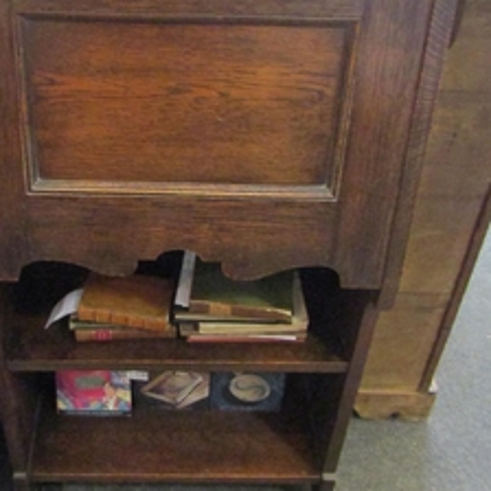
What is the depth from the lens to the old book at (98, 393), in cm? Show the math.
Edge pixels: (55, 393), (132, 393)
Actual size parallel to the image plane ≈ 13.7 cm
Size in the image = 132 − 55 = 77 px
Focal length ≈ 750 px
Distance from the camera = focal length × actual size / size in the image = 750 × 13.7 / 77 = 133.4 cm
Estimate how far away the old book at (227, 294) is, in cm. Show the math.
Edge pixels: (176, 285), (293, 307)
Actual size parallel to the image plane ≈ 18.2 cm
Size in the image = √((293 − 176)² + (307 − 285)²) = 119 px
Distance from the camera = focal length × actual size / size in the image = 750 × 18.2 / 119 = 114.7 cm
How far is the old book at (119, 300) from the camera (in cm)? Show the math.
Edge pixels: (80, 295), (171, 307)
Actual size parallel to the image plane ≈ 14.1 cm
Size in the image = √((171 − 80)² + (307 − 295)²) = 92 px
Distance from the camera = focal length × actual size / size in the image = 750 × 14.1 / 92 = 114.9 cm
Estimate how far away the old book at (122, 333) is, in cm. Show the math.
Edge pixels: (69, 330), (176, 336)
Actual size parallel to the image plane ≈ 16.2 cm
Size in the image = √((176 − 69)² + (336 − 330)²) = 107 px
Distance from the camera = focal length × actual size / size in the image = 750 × 16.2 / 107 = 113.6 cm
